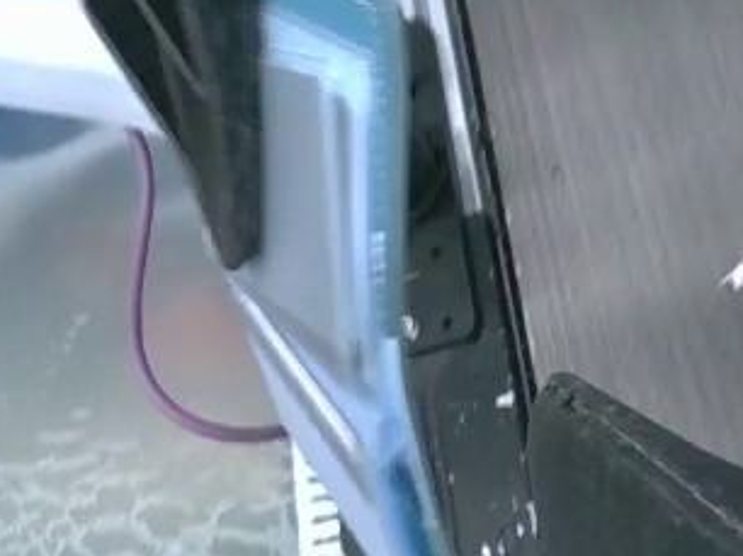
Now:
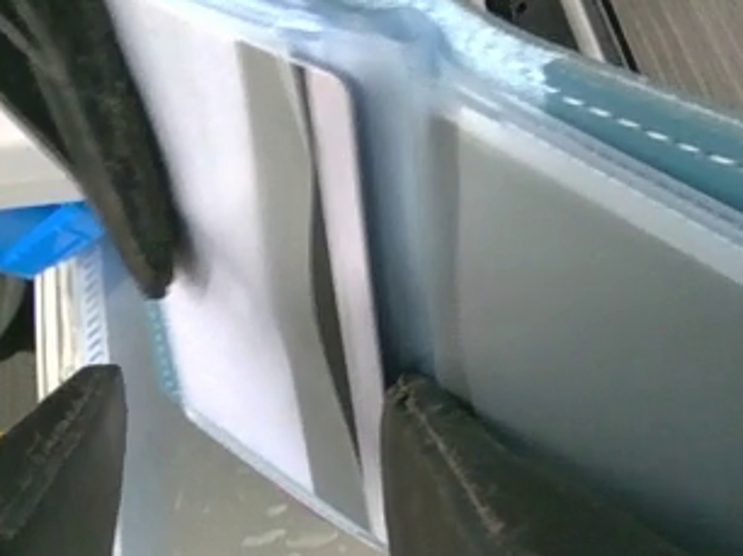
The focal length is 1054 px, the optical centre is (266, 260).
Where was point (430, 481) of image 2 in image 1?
on the gripper
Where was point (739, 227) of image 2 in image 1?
moved
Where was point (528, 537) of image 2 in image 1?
on the gripper
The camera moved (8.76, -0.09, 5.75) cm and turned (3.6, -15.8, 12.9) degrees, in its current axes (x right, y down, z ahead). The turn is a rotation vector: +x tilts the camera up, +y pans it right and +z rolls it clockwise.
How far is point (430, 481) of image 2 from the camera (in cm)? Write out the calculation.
Match in image 1: it moves with the camera, so can't triangulate
Depth by eye ≈ 10.2 cm
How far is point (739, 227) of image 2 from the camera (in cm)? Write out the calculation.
Match in image 1: it moved, so can't triangulate
Depth by eye ≈ 9.1 cm
